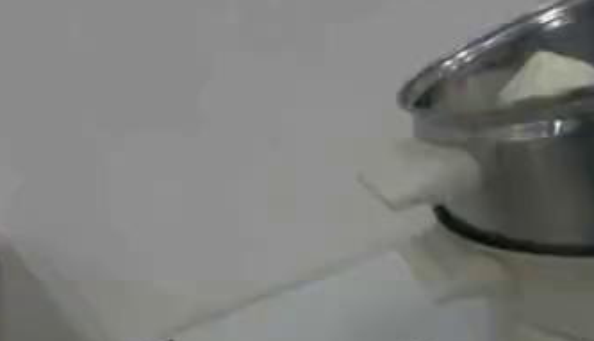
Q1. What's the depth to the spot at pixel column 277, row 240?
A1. About 71.6 cm

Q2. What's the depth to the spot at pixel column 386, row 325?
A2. About 56.3 cm

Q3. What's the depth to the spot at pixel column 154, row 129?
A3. About 68.0 cm

